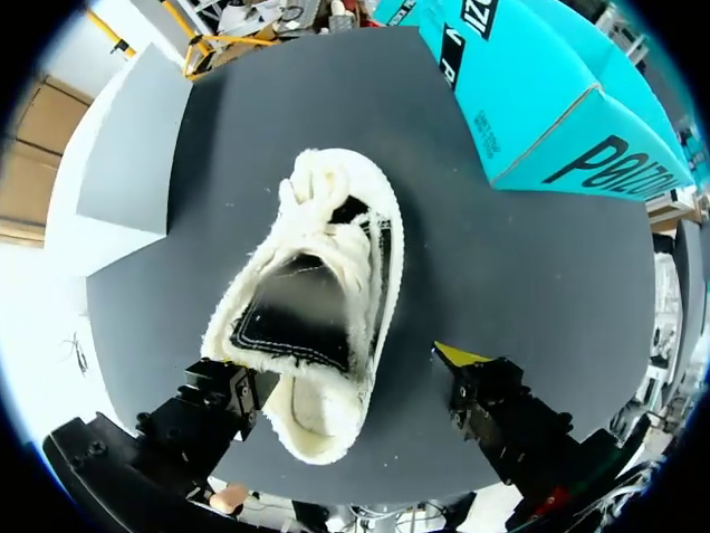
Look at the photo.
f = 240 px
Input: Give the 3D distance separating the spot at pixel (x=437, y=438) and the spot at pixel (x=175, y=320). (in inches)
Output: 12.8
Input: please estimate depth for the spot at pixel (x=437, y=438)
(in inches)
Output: 7.2
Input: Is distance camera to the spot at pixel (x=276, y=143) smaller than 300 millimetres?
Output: yes
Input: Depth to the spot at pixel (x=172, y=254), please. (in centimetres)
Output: 22.7
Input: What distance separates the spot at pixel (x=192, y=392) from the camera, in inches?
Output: 2.4
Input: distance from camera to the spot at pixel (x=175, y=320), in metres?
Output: 0.222
